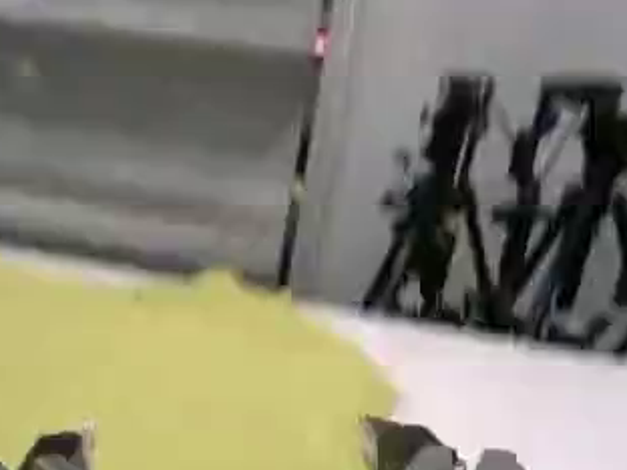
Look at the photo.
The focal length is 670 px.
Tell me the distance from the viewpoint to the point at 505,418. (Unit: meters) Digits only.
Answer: 0.504
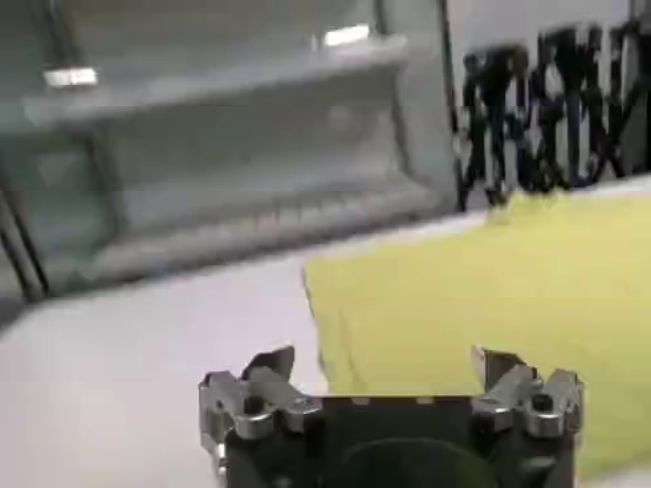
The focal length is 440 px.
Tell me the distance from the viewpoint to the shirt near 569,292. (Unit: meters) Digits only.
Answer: 0.386
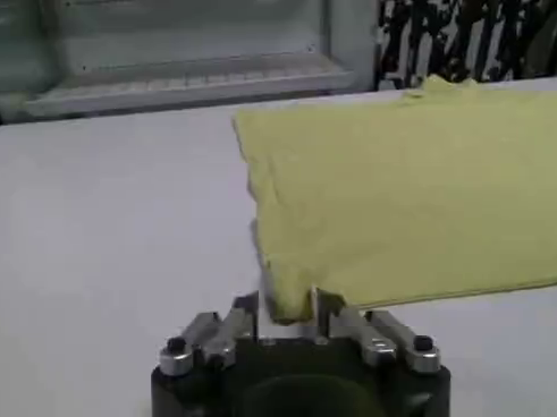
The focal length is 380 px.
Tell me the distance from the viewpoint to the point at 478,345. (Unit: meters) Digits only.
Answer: 0.199
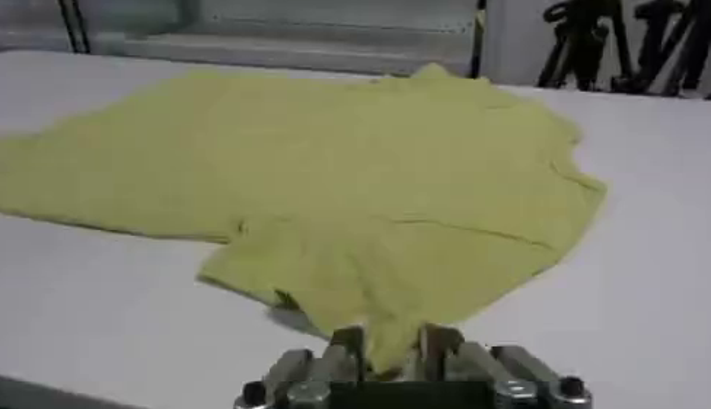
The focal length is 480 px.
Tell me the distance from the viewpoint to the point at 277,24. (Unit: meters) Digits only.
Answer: 1.522
